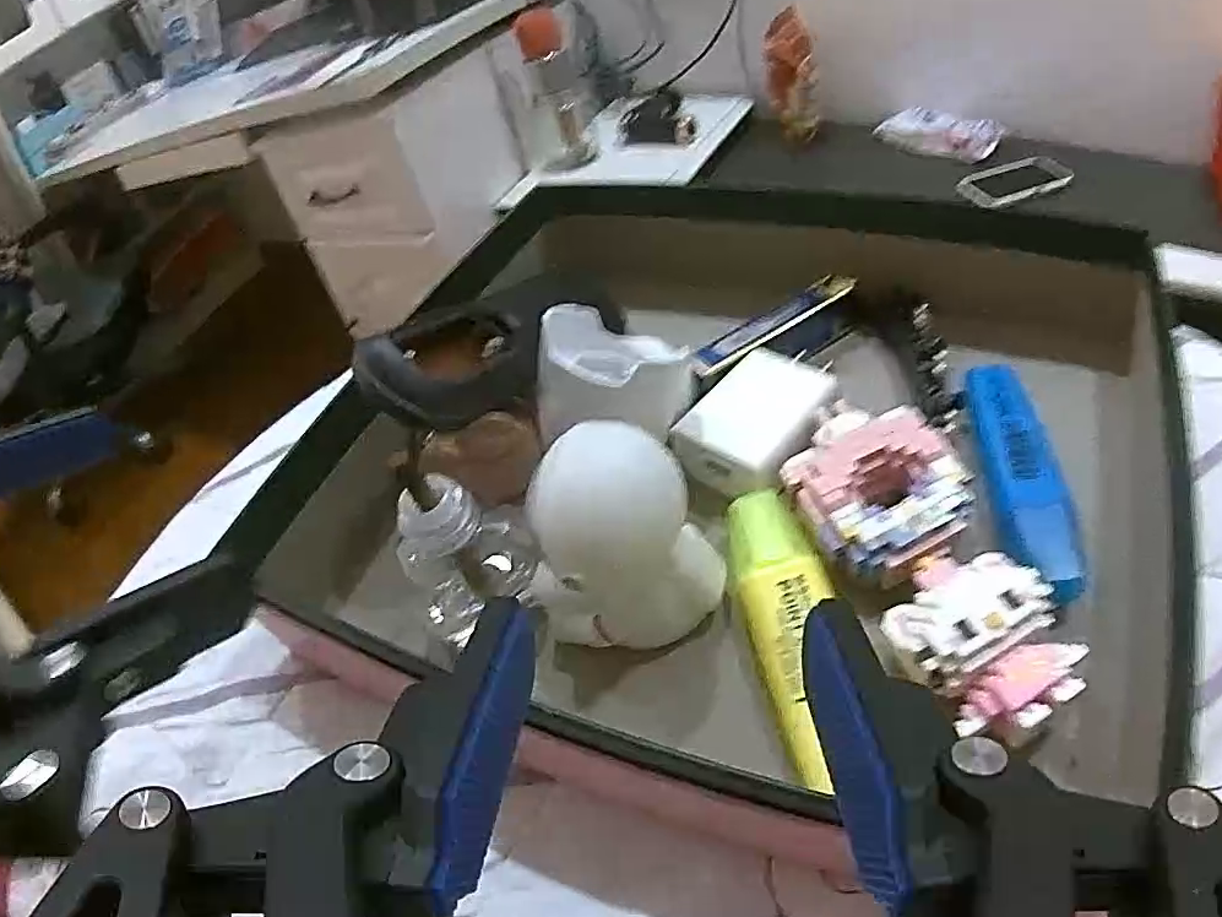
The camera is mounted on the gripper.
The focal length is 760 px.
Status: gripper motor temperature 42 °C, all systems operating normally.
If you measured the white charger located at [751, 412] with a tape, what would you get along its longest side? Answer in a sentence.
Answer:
That's around 57 millimeters.
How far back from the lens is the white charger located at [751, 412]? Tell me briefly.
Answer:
257 millimeters.
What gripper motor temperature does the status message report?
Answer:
The reported gripper motor temperature is 42 °C.
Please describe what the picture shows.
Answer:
The picture shows a gripper with blue-padded fingers in front of an open box holding various small items, with a cluttered room in the background.
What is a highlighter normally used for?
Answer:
Marking important text
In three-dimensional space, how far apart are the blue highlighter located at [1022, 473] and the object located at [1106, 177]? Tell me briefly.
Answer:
Roughly 985 millimeters in a straight line.
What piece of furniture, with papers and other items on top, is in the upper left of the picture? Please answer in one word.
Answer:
Desk
